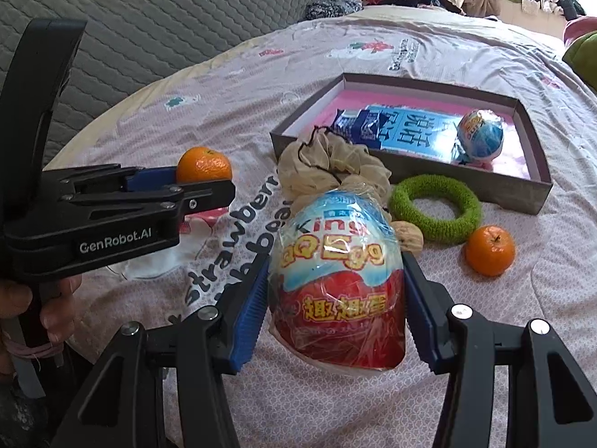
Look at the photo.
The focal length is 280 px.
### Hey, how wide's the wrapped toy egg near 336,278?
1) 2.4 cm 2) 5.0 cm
2) 5.0 cm

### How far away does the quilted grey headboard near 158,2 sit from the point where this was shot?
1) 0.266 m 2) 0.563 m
2) 0.563 m

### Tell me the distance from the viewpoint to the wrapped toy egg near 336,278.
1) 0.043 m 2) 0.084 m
2) 0.084 m

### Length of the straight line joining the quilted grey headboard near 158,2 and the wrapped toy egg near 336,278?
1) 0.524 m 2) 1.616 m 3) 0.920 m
3) 0.920 m

